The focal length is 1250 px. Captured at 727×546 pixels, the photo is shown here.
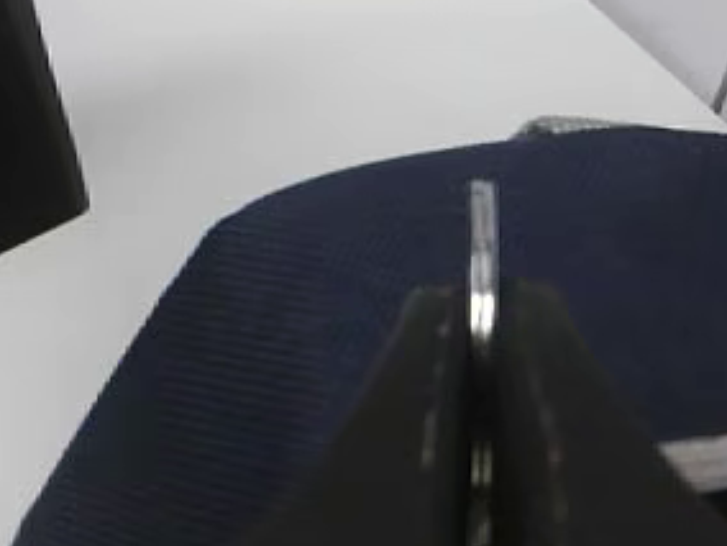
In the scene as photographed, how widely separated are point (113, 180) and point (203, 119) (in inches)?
2.01

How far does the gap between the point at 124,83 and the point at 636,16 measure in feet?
0.84

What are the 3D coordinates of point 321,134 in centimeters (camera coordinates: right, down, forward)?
(-1.9, -6.0, 55.3)

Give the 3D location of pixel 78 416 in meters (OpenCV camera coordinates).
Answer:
(-0.096, 0.047, 0.450)

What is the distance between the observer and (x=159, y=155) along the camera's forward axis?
1.764 feet

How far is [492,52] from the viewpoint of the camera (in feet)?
1.97

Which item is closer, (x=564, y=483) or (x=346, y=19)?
(x=564, y=483)

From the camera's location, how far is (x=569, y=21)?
24.51 inches

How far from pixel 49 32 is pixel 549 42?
236 mm

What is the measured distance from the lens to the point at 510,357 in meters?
0.10

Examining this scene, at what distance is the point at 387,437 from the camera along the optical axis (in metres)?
0.09

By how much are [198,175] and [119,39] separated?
9.7 cm

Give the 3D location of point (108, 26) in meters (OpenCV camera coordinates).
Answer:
(-0.119, -0.115, 0.593)

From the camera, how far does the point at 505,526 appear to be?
0.09 meters

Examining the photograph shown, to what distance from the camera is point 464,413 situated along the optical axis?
9.8 cm

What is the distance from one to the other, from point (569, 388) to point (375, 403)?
15 mm

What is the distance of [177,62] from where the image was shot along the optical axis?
57.9 centimetres

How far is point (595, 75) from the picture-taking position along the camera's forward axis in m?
0.59

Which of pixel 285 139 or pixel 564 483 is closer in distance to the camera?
pixel 564 483

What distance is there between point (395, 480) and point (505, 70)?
1.712 feet
